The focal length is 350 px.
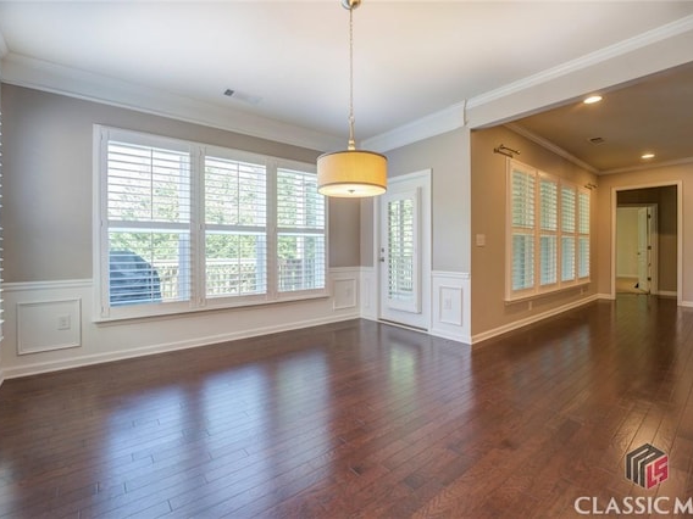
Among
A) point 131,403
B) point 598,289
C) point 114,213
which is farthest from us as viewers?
point 598,289

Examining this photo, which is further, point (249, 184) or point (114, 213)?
point (249, 184)

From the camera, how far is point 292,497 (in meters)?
1.61

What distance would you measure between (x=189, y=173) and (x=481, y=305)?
12.5 ft

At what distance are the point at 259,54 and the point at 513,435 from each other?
347 centimetres

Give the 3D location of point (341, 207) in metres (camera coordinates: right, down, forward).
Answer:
(-0.10, -0.81, 5.38)

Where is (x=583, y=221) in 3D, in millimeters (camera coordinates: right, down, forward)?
(4585, -747, 6875)

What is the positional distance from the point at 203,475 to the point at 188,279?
99.5 inches

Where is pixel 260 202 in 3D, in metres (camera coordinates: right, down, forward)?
(-1.13, -0.74, 4.46)

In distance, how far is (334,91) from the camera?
12.1 feet

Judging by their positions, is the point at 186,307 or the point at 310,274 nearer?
the point at 186,307

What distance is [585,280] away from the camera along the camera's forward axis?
686 cm

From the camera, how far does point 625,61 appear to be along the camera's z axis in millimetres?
2909

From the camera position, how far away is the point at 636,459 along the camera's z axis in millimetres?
1922

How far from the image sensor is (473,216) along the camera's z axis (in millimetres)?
4211

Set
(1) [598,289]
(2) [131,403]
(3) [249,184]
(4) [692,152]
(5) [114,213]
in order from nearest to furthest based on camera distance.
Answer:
(2) [131,403], (5) [114,213], (3) [249,184], (4) [692,152], (1) [598,289]

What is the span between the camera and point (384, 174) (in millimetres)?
2501

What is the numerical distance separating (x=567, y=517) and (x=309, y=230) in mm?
4037

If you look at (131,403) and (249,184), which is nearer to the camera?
(131,403)

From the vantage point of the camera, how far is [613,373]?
3.19 meters

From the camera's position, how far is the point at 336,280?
5.34m

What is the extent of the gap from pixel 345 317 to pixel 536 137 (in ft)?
12.9

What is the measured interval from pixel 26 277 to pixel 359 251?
13.3ft
